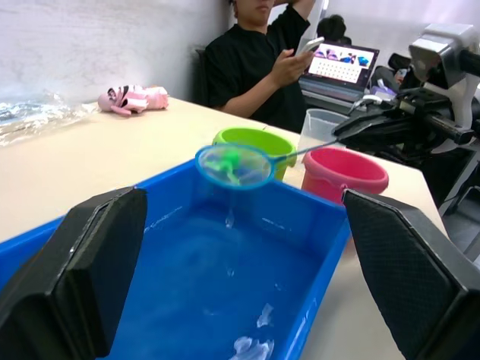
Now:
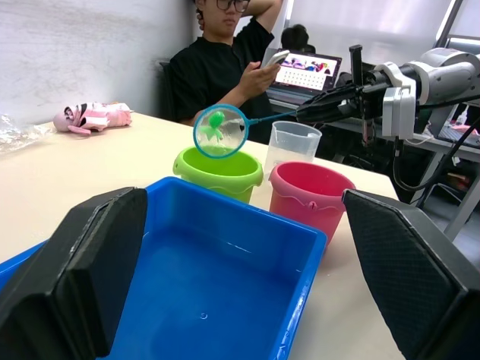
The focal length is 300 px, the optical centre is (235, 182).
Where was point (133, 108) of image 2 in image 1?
[170, 93]
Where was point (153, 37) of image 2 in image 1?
[191, 24]
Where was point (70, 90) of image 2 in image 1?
[112, 72]
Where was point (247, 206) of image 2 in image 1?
[280, 184]
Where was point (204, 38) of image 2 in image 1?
[239, 26]
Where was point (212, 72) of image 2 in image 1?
[246, 60]
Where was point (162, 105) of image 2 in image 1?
[196, 91]
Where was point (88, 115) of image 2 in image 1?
[129, 97]
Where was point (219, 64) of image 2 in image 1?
[254, 52]
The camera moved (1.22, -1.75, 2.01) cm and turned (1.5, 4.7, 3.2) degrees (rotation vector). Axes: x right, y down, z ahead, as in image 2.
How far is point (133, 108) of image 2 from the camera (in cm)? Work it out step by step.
Match in image 1: (170, 93)
Lens distortion: small
Corrected for the turn = (170, 93) rotated by (-1.5, -4.7, -3.2) degrees = (140, 104)
Disparity in x = 140 − 133 = 7 px, too small to triangulate
Estimated depth ≈ 98.4 cm
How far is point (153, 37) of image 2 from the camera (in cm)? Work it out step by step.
Match in image 1: (191, 24)
Lens distortion: small
Corrected for the turn = (191, 24) rotated by (-1.5, -4.7, -3.2) degrees = (158, 35)
Disparity in x = 158 − 153 = 5 px, too small to triangulate
Estimated depth ≈ 97.8 cm
